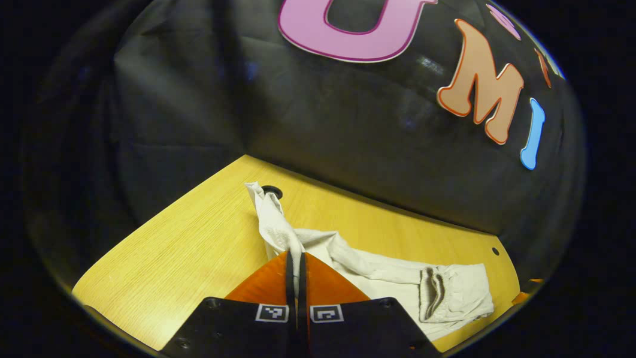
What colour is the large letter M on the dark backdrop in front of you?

Brown with an orange edge

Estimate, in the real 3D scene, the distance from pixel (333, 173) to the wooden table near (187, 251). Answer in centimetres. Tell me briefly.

The distance separating pixel (333, 173) and the wooden table near (187, 251) is roughly 37.7 cm.

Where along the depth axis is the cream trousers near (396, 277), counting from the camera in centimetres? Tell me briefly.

The distance from the camera to the cream trousers near (396, 277) is 27.4 cm.

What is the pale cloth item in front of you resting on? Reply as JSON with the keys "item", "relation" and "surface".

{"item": "pale cloth item", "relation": "on", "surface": "wooden table"}

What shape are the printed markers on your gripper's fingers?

Roughly square

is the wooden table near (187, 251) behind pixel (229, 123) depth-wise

no

